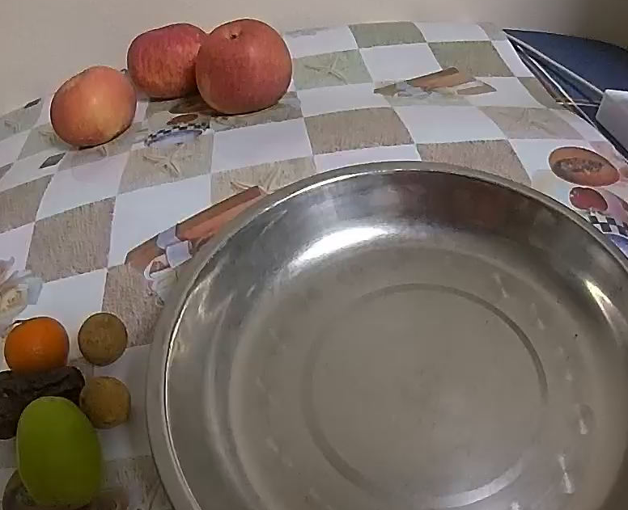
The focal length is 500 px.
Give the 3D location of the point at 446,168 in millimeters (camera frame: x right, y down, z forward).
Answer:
(71, -50, 264)

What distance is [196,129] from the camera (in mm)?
372

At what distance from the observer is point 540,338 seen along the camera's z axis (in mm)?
223

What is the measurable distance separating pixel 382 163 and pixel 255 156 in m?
0.097

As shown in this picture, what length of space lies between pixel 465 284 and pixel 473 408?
6.9cm

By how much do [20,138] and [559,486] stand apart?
52.7cm

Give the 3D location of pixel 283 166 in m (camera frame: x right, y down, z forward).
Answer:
(-0.019, -0.058, 0.316)

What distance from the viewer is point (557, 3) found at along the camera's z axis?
0.476 meters

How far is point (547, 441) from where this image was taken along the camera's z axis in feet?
0.614

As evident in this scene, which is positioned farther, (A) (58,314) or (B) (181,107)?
(B) (181,107)

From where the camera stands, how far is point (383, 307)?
0.796 feet

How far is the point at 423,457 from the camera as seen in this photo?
0.189 meters

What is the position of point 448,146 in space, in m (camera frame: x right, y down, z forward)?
(0.088, -0.075, 0.317)

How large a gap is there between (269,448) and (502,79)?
37.5cm

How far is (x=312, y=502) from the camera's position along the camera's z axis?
178 mm

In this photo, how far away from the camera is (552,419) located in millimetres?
194

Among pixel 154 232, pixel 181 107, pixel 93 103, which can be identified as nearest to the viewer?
pixel 154 232

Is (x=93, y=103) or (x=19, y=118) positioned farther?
(x=19, y=118)

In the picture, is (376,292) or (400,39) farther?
(400,39)

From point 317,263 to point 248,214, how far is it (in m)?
0.044

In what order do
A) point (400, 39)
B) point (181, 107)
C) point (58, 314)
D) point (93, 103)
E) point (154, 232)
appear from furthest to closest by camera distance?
point (400, 39), point (181, 107), point (93, 103), point (154, 232), point (58, 314)

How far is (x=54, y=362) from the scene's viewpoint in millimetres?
218

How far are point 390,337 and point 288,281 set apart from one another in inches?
2.35
